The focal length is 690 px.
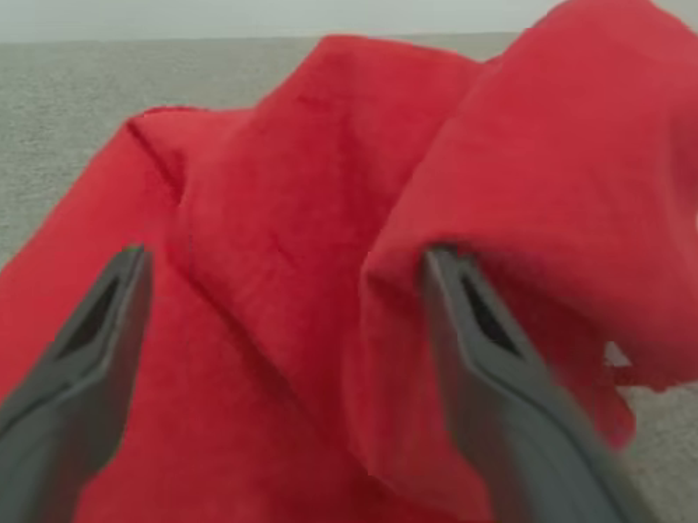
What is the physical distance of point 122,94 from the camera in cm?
28.4

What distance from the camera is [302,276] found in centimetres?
13.7

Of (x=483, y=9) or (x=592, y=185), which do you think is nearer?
(x=592, y=185)

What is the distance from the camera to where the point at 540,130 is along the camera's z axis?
11.9 centimetres

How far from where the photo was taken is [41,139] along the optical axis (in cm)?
24.3

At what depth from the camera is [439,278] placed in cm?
9.7

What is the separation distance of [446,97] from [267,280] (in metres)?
0.053

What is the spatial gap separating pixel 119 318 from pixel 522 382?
0.051 m

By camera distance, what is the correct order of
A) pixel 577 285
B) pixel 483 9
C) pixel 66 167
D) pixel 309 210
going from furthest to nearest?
pixel 483 9 > pixel 66 167 > pixel 309 210 > pixel 577 285

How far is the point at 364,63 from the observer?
0.143m

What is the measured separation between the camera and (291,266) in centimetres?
13.7

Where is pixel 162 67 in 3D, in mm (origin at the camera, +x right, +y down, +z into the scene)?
(-89, -93, 314)

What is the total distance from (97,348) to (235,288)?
55 mm

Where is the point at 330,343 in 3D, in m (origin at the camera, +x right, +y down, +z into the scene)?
(-0.004, 0.016, 0.136)

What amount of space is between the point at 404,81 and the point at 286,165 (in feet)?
0.101

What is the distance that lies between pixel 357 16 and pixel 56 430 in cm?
54.8

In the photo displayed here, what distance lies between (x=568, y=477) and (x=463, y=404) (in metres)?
0.017

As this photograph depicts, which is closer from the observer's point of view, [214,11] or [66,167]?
[66,167]

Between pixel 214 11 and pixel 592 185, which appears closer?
pixel 592 185

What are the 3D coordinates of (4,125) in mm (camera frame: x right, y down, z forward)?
(-132, -53, 245)

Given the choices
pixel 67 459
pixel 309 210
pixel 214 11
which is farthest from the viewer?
pixel 214 11

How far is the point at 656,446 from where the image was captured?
0.193 m

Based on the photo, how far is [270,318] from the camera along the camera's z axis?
0.135 meters
